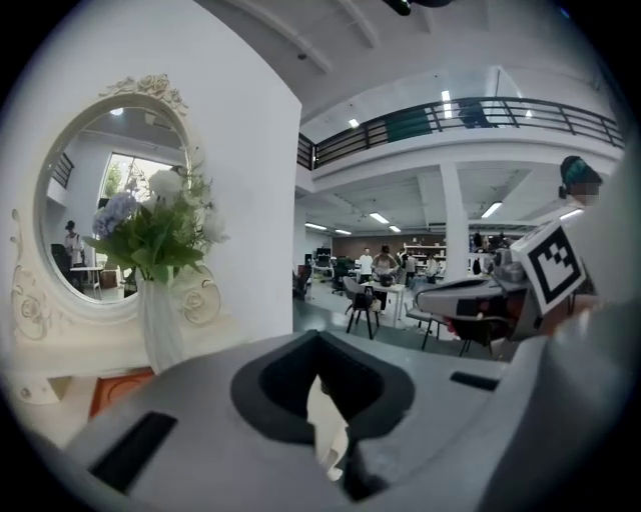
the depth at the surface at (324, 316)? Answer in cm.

Roughly 269.6 centimeters.

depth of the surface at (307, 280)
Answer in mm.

It's 4035 millimeters away.

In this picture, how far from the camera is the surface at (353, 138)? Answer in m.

Its depth is about 2.591 meters.

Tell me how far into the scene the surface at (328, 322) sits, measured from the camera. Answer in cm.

It's roughly 242.4 centimeters from the lens.

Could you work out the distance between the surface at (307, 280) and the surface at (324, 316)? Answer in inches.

It's about 57.9 inches.

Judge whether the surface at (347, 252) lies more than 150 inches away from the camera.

yes

